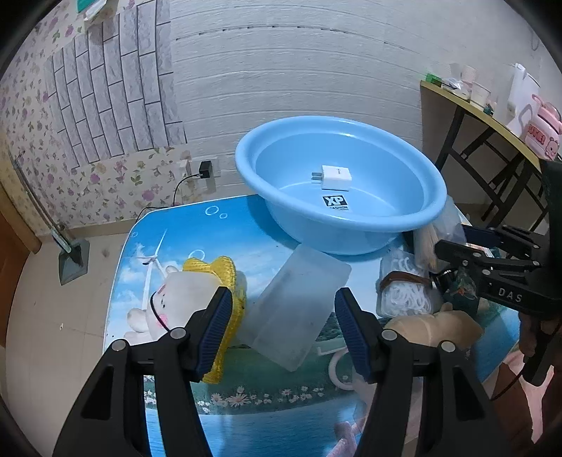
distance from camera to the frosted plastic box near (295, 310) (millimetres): 202
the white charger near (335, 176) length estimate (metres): 0.06
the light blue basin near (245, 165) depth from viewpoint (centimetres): 20
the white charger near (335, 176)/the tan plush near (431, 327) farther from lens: white charger
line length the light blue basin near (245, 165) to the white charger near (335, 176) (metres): 0.16
